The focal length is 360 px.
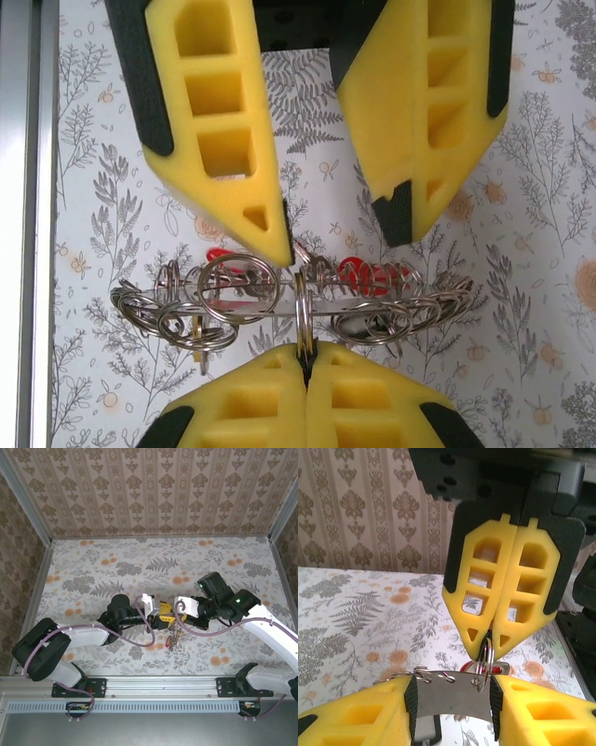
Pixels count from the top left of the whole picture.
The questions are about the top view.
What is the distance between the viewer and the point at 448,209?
0.30 m

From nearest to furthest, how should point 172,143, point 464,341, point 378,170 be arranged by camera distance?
point 172,143 → point 378,170 → point 464,341

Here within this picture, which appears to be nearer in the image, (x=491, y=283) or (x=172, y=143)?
(x=172, y=143)

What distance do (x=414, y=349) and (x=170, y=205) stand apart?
216mm

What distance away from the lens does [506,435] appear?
0.27 meters

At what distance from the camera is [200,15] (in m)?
0.07

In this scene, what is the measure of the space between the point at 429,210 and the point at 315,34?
74 millimetres

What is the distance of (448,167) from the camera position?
0.09 m

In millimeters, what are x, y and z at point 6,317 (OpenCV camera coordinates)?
(-202, 64, 247)

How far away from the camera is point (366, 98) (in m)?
0.10

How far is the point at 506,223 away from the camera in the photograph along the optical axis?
308 millimetres

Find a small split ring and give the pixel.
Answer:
[305, 313]

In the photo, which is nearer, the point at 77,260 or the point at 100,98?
the point at 77,260

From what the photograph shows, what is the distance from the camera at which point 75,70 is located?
0.29 metres

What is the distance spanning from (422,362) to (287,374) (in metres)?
0.23

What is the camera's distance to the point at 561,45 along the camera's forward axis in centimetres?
35.4

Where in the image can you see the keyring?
[280, 300]

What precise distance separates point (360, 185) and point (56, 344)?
0.25m

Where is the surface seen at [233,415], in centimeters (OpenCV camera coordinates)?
(-1.3, 3.8, 7.2)
